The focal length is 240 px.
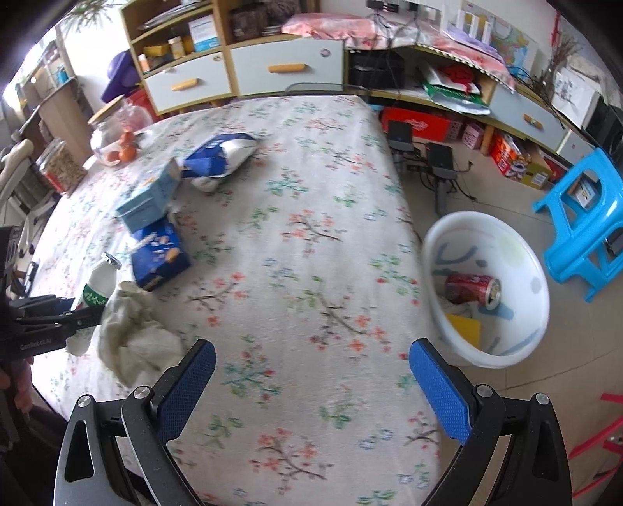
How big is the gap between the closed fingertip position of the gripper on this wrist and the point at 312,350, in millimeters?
51

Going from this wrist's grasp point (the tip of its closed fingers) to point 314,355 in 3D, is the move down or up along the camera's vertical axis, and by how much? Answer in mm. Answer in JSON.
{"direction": "down", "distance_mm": 25}

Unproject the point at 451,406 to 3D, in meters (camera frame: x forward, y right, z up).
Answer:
(0.065, 0.049, -0.047)

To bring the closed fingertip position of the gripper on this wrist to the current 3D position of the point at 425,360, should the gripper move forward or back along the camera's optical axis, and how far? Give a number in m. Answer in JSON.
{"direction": "back", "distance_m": 0.037}

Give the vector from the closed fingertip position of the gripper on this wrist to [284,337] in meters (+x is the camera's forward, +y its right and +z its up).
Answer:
(0.052, -0.023, -0.012)

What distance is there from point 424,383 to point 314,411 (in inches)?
3.70

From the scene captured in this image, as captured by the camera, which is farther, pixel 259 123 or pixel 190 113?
pixel 190 113

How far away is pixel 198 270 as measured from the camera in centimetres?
21.3

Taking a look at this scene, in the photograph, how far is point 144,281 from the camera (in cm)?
18.7

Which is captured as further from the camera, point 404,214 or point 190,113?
point 190,113

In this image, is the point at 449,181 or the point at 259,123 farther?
the point at 449,181

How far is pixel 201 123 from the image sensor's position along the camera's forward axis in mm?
345

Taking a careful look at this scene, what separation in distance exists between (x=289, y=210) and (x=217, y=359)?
0.520 feet

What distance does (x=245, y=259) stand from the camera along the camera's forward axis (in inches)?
8.48

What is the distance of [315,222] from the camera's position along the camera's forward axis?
0.754 ft

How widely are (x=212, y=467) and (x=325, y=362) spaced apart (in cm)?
13.0

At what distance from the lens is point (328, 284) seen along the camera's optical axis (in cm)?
20.0

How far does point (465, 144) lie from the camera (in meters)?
0.811

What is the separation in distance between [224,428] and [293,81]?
891 mm

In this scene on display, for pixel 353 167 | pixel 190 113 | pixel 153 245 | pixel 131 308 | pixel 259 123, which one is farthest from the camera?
pixel 190 113

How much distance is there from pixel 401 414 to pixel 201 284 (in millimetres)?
202

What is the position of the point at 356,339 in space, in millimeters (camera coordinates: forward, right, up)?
(178, 33, -50)

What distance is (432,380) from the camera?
84mm

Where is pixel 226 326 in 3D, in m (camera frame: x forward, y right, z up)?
(0.187, -0.072, -0.044)

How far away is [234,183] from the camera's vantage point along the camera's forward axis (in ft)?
0.866

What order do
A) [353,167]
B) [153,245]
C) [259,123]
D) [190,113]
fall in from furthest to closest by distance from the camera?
[190,113]
[259,123]
[353,167]
[153,245]

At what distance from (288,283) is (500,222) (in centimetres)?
27.7
